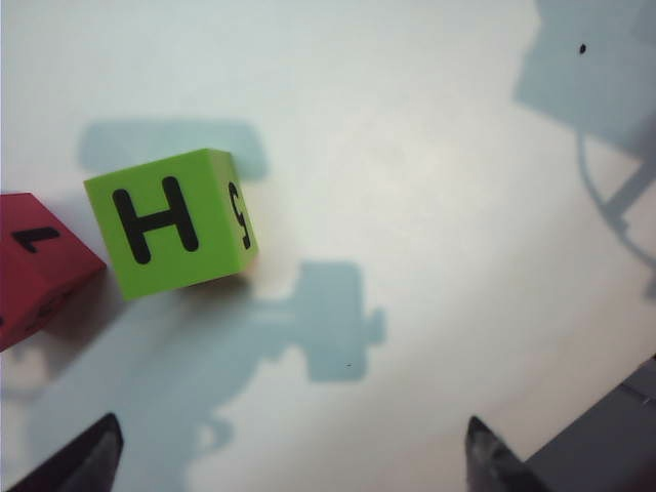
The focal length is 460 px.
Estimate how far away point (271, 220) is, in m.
0.237
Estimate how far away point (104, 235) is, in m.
0.186
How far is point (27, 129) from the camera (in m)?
0.227
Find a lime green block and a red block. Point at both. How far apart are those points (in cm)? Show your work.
Lime green block: pixel (171, 215), depth ≈ 18.5 cm
Red block: pixel (46, 263), depth ≈ 19.8 cm
Gap in the image plane ≈ 6.1 cm
Depth gap = 19.8 − 18.5 = 1.3 cm
Total distance = √(gap in the image plane² + depth gap²) = √(6.1² + 1.3²) = 6.2 cm
